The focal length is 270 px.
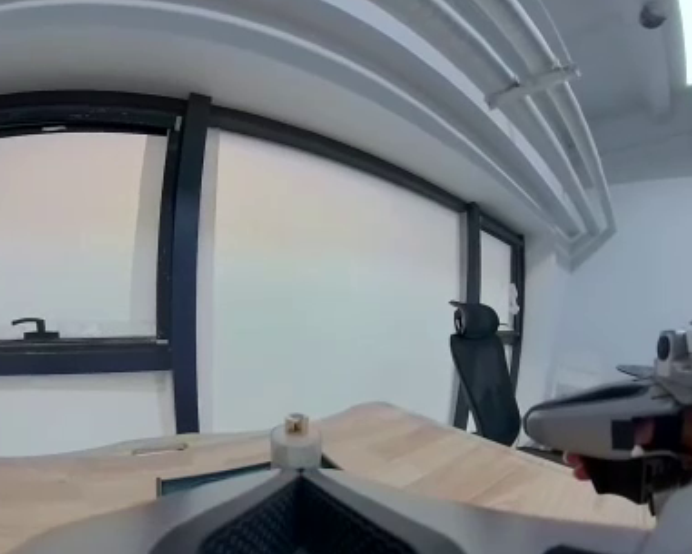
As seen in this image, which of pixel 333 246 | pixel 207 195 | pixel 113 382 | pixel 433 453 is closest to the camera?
pixel 433 453

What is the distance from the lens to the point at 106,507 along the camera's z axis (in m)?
0.20

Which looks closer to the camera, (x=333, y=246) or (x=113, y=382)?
(x=113, y=382)

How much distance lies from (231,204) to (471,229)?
1492mm

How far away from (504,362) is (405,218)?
86.1 centimetres

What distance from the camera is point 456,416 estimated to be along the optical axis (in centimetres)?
173.0

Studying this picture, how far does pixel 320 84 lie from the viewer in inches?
33.15

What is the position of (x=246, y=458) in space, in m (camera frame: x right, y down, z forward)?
(-0.181, 0.340, 0.418)

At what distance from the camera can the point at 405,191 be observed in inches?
59.65

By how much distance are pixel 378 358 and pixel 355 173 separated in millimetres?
878

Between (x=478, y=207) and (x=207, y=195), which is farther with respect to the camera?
(x=478, y=207)

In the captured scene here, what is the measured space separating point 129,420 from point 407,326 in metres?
1.31

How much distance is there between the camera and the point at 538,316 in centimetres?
220.8

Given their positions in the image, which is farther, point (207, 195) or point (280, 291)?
point (280, 291)

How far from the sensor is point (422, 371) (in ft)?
4.94

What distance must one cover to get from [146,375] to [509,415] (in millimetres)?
1443

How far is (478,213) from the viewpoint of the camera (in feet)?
6.00

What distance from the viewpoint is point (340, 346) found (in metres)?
1.16

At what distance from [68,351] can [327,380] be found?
95.4cm

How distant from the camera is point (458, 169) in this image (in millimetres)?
1394

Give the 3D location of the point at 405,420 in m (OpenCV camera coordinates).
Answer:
(0.177, 0.383, 0.689)

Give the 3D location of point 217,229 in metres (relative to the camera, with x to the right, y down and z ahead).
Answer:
(-0.432, -0.176, 0.886)

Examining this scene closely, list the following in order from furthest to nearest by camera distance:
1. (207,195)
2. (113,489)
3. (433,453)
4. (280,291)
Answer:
(280,291) → (207,195) → (433,453) → (113,489)
